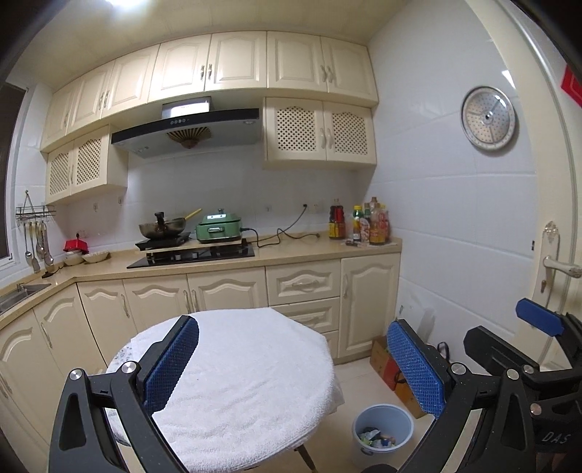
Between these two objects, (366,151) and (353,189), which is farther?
(353,189)

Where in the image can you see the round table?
(240, 378)

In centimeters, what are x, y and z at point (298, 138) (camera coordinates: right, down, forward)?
(4.3, -63.4, 117.0)

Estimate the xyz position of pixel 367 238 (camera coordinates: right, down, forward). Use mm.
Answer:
(452, -77, 1283)

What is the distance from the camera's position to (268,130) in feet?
3.70

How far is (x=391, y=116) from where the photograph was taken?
3.611 ft

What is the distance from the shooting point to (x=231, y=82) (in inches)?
37.67

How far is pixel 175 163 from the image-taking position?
1321 millimetres

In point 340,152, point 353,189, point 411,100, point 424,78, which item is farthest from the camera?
point 353,189

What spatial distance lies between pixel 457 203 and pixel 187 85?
1473mm

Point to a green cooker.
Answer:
(218, 228)

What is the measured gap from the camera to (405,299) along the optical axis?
1199 millimetres

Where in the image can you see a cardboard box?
[386,360]

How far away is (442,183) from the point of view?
33.68 inches

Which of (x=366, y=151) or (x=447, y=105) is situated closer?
(x=447, y=105)

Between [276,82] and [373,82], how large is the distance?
25.75 inches

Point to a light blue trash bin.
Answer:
[383,429]

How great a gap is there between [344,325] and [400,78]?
147.5 cm

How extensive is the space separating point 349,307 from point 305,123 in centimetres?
106.1

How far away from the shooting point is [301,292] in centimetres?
110.8

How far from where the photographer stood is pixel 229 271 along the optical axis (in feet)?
3.32
